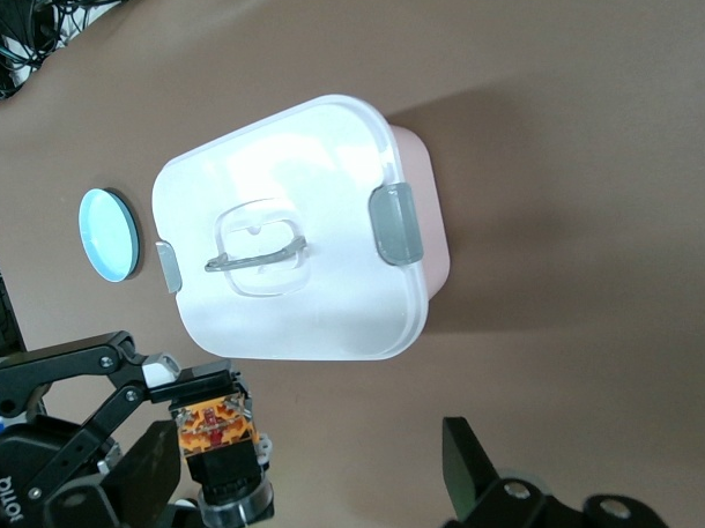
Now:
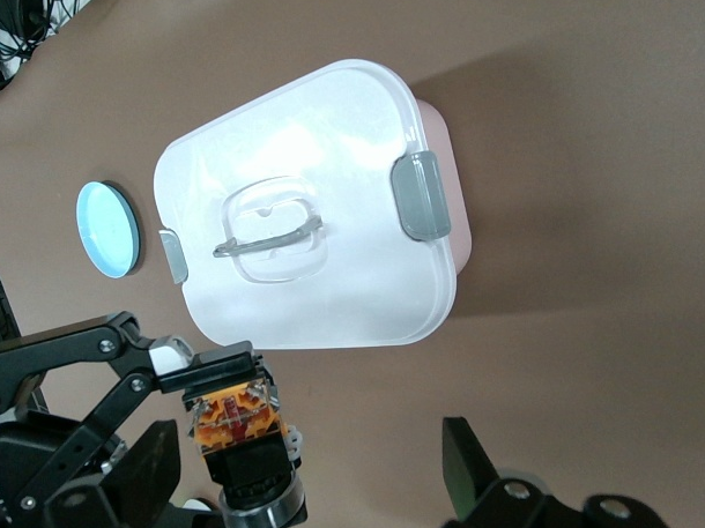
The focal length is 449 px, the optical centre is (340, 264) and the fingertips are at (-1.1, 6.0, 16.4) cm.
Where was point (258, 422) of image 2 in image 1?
[233, 430]
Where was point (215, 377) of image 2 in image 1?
[198, 390]
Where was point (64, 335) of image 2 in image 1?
[70, 352]
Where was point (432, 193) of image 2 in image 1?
[406, 222]
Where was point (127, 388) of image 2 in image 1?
[122, 398]
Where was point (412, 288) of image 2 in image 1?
[387, 308]
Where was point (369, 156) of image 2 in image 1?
[349, 185]
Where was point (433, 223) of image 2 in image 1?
[407, 250]
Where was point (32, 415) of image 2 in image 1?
[40, 418]
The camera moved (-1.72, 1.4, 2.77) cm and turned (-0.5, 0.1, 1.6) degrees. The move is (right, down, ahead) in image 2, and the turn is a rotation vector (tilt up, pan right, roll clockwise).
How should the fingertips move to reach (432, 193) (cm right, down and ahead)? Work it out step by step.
Same point in image 1: (406, 222)
Lens distortion: small
Without the rotation = (406, 222) rotated by (0.5, -0.1, -1.6) degrees = (404, 216)
Shift in x = 404 - 432 = -28 px
Pixels from centre = 404 - 340 = 64 px
Depth = (focal length * move right - pixels from centre * move ahead) / shift = (449 * (-1.72) - 64 * 2.77) / (-28) = (-772.28 - 177.28) / (-28) = -949.56 / (-28) = 33.9 cm
Right of the camera = (x - centre x) * depth / focal length = (432 - 340) * 33.9 / 449 = 6.9 cm
Down from the camera = (y - centre y) * depth / focal length = (193 - 264) * 33.9 / 449 = -5.4 cm
From the fingertips = (right, down, depth) - fingertips = (6.9, -5.4, 33.9) - (-1.1, 6.0, 16.4) = (8.0, -11.4, 17.5) cm
Would the fingertips close on that exact spot? no
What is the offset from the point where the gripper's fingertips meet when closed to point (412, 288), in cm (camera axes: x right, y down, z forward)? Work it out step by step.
Same point in image 1: (387, 308)
Lens distortion: small
Without the rotation = (387, 308) rotated by (0.5, -0.1, -1.6) degrees = (387, 303)
Shift in x = 387 - 412 = -25 px
Pixels from centre = 387 - 340 = 47 px
Depth = (focal length * move right - pixels from centre * move ahead) / shift = (449 * (-1.72) - 47 * 2.77) / (-25) = (-772.28 - 130.19) / (-25) = -902.47 / (-25) = 36.1 cm
Right of the camera = (x - centre x) * depth / focal length = (412 - 340) * 36.1 / 449 = 5.8 cm
Down from the camera = (y - centre y) * depth / focal length = (288 - 264) * 36.1 / 449 = 1.9 cm
From the fingertips = (right, down, depth) - fingertips = (5.8, 1.9, 36.1) - (-1.1, 6.0, 16.4) = (6.9, -4.1, 19.7) cm
Would the fingertips close on that exact spot? no
